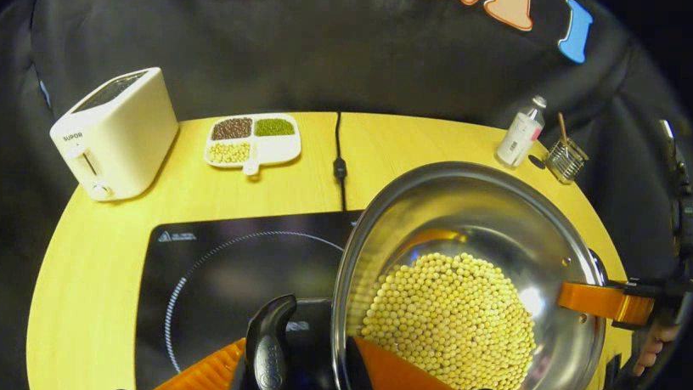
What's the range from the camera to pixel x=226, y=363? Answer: 8.8 cm
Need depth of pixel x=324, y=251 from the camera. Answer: 25.0 cm
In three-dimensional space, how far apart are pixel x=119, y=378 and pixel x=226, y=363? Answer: 21.4 cm
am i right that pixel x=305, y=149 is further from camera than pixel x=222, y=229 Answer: Yes
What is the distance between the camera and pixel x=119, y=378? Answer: 13.5 cm
